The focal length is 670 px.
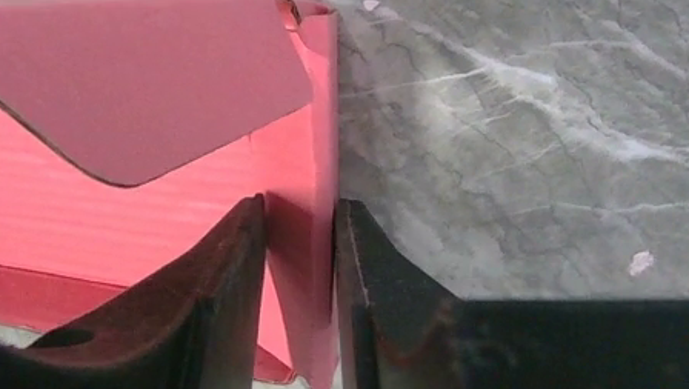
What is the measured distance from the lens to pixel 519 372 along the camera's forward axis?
0.033 meters

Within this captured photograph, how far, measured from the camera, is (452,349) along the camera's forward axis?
0.111ft

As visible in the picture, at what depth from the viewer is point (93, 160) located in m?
0.088

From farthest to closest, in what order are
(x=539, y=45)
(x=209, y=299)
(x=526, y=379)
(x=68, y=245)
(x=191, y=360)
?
(x=68, y=245) > (x=539, y=45) > (x=209, y=299) > (x=191, y=360) > (x=526, y=379)

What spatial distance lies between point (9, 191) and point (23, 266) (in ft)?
0.075

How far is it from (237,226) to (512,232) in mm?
64

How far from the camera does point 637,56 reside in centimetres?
13.1

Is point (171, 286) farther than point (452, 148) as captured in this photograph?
No

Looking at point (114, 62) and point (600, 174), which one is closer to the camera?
point (114, 62)

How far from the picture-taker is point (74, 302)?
0.181 meters

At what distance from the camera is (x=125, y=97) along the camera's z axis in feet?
0.310

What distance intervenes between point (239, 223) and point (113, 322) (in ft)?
0.143

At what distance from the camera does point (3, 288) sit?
0.615 ft

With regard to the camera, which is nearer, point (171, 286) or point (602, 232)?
point (171, 286)

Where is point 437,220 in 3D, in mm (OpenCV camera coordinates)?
(21, 6, 155)

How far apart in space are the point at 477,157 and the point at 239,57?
60 millimetres

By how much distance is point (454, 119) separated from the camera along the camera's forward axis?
146mm

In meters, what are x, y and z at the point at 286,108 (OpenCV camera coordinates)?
(-0.010, -0.016, 0.119)

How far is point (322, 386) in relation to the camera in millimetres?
162

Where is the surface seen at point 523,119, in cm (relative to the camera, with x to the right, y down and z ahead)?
(3.8, -1.6, 14.1)

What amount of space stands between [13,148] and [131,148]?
0.103 m

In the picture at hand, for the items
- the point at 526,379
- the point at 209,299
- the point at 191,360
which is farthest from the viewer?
the point at 209,299
